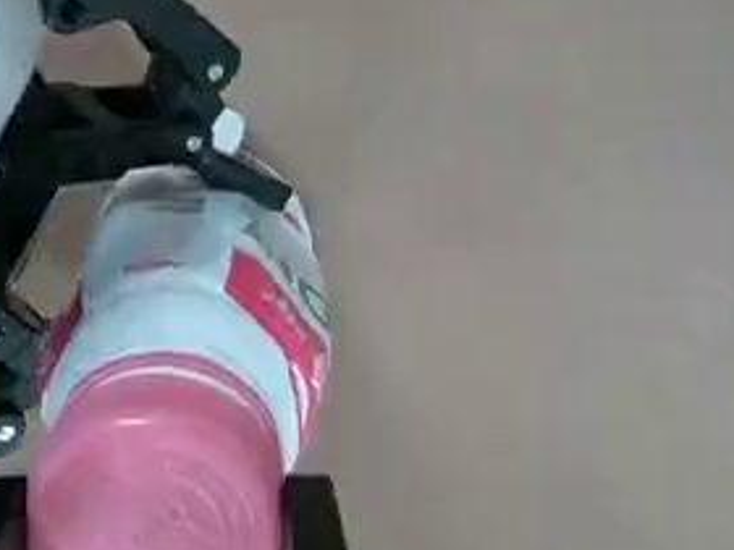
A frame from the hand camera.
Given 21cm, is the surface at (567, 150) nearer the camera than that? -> Nope
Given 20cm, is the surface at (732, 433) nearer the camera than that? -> Nope
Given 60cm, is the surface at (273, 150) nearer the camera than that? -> Yep
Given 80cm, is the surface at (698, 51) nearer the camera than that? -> Yep
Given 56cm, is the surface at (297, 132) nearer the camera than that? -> Yep
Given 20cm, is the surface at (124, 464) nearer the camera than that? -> Yep
